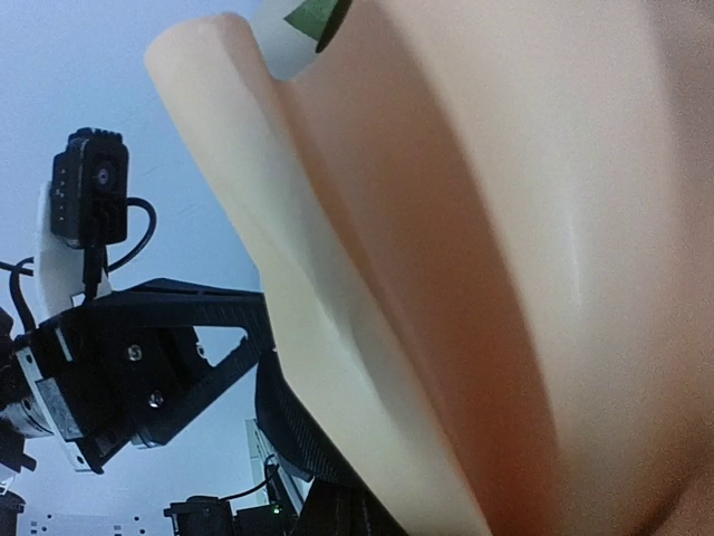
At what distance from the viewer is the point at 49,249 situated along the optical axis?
5.42 inches

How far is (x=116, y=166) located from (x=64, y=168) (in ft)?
0.085

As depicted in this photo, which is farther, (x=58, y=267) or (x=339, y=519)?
(x=58, y=267)

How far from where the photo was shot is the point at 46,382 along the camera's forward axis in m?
0.113

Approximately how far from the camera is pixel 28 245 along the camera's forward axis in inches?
16.46

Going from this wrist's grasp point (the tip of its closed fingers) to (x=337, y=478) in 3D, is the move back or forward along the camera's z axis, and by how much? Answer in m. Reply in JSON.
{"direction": "back", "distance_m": 0.021}

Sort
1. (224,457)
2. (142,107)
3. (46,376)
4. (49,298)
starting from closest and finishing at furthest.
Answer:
(46,376) → (49,298) → (142,107) → (224,457)

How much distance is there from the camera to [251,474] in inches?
22.79

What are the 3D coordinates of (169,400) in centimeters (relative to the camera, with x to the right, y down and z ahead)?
(-7.5, 5.5, 14.2)

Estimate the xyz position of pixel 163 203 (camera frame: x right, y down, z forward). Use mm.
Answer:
(-259, -91, 489)

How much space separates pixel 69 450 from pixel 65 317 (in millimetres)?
56

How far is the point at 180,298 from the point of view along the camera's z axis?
14.6 cm

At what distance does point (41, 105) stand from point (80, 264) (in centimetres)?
47.4

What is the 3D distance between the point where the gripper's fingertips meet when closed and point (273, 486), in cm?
46.3

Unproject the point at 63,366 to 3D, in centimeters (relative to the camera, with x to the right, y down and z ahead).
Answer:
(-11.2, 3.8, 11.8)

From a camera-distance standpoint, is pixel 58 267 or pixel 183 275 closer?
pixel 58 267

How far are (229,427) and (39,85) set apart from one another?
60.9 centimetres

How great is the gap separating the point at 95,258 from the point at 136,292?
0.084 feet

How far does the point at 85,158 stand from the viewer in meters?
0.136

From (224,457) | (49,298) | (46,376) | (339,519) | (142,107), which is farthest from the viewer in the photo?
(224,457)

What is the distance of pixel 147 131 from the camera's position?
1.546ft

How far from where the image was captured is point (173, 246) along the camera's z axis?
1.638 ft

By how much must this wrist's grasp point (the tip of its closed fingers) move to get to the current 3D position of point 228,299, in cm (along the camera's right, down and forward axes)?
(-5.1, -3.9, 5.5)

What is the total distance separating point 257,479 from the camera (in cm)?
57.6

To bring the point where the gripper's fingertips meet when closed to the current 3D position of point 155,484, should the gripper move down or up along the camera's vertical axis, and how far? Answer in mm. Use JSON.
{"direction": "down", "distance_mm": 305}

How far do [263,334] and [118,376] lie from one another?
0.066m

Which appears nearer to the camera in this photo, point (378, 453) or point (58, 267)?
point (378, 453)
